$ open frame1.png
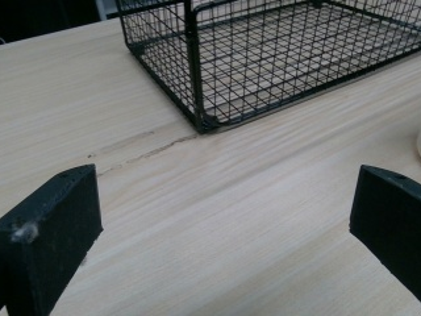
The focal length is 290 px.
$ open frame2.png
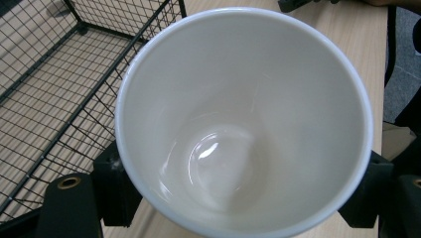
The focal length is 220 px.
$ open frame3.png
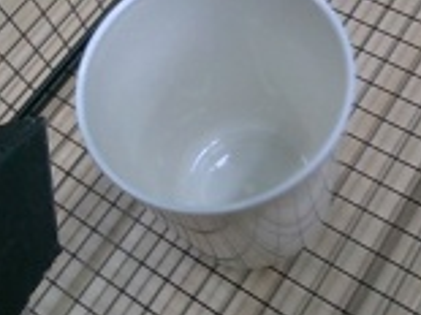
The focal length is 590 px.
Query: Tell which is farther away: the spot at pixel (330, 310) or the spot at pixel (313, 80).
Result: The spot at pixel (330, 310)
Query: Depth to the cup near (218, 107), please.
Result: Approx. 24.5 cm
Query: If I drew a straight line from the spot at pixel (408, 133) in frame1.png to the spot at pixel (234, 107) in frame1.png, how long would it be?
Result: Approx. 13.7 cm
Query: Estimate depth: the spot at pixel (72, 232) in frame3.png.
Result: Approx. 25.7 cm
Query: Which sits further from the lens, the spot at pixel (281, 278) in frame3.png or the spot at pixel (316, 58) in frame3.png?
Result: The spot at pixel (281, 278) in frame3.png
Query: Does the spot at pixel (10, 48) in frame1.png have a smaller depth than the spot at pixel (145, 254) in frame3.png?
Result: No
